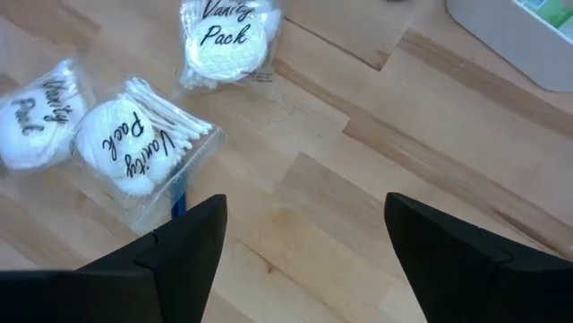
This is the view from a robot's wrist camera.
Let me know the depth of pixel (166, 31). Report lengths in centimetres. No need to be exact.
26 centimetres
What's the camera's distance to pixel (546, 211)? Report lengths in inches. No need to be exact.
8 inches
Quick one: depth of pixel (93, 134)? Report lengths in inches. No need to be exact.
9 inches
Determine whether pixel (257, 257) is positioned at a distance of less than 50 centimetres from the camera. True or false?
true
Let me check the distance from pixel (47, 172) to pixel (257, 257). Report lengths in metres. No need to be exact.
0.20 metres
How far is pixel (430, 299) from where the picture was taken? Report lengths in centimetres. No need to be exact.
9 centimetres
